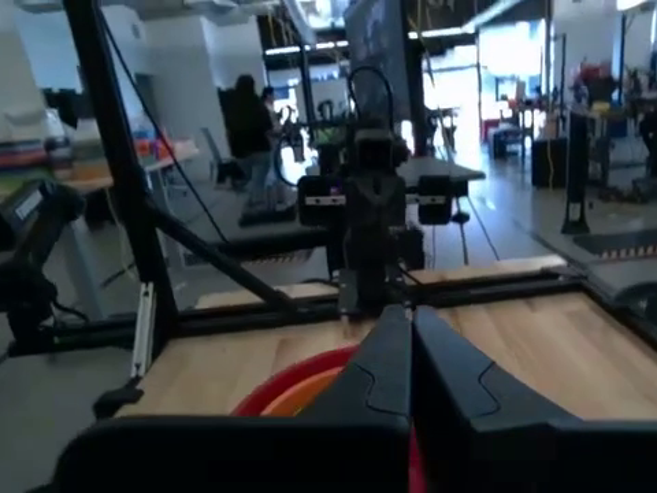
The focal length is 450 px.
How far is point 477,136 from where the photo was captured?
4.697 meters

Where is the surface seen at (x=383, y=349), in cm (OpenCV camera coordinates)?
(1.0, 1.9, 8.0)

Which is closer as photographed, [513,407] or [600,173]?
[513,407]

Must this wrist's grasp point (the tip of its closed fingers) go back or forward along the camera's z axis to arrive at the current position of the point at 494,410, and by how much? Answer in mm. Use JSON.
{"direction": "back", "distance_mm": 49}

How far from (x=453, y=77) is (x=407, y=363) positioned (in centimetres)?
501.5

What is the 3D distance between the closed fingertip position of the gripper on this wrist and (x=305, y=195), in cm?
45.8

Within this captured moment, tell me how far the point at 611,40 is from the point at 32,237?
5103 millimetres

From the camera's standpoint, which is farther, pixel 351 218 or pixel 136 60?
pixel 136 60

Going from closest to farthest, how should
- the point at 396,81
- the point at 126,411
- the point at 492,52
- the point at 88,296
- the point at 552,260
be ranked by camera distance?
the point at 126,411, the point at 552,260, the point at 396,81, the point at 88,296, the point at 492,52

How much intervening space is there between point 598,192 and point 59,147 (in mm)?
4150

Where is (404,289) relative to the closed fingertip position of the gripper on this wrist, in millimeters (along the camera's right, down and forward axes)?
(117, 58, 679)

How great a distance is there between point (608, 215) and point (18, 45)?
4979mm

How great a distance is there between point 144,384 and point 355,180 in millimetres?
428

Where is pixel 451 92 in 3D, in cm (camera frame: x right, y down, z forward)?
(129.8, -162.5, 460.9)

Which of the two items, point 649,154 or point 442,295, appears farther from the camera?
point 649,154

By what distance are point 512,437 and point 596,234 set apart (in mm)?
3722

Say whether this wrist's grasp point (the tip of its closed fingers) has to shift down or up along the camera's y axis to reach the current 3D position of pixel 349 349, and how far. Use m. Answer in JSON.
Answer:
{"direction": "down", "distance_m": 0.089}

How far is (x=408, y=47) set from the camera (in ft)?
3.273

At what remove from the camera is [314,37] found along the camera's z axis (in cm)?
460.7

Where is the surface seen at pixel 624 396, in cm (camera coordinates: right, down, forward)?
(34.6, 17.5, 48.8)

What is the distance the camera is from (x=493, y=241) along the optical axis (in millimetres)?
3341

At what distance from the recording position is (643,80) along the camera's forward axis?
3819mm

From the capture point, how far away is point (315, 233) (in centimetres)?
109.0

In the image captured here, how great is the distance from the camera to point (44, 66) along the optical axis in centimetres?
381.7

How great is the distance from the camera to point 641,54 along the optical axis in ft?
13.165

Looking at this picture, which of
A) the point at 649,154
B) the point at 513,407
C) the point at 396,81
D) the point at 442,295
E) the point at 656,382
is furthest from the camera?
the point at 649,154

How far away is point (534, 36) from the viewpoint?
4.448 m
